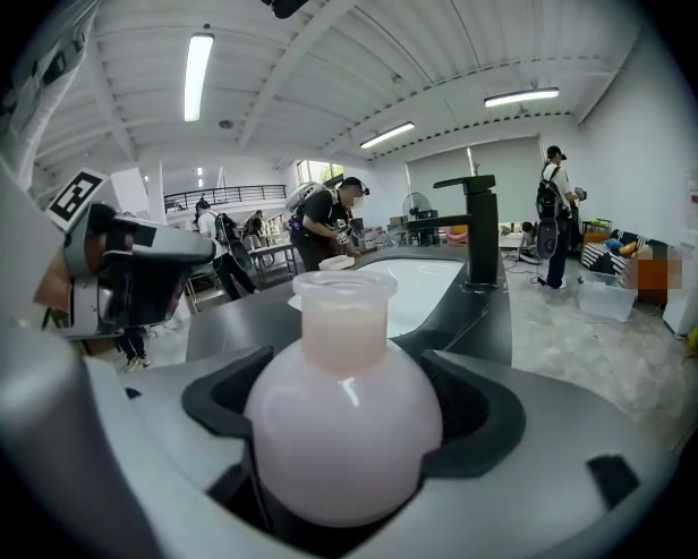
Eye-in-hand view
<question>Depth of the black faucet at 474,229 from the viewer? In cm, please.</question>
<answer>It's roughly 23 cm from the lens.</answer>
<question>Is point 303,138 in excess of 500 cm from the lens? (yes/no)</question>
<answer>No</answer>
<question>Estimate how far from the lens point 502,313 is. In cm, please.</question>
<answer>Estimated at 17 cm.</answer>
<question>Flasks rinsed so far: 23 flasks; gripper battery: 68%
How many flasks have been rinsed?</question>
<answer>23 flasks</answer>
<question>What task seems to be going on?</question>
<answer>Gripping a round flask near a sink</answer>
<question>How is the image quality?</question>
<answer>It is a fisheye view with dark corners, bright ceiling lights and a slightly soft, hazy look.</answer>
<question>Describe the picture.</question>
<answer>A gripper holds a round, pale pinkish flask in front of a sink with a black faucet, while people wearing backpacks work in a large white room behind.</answer>
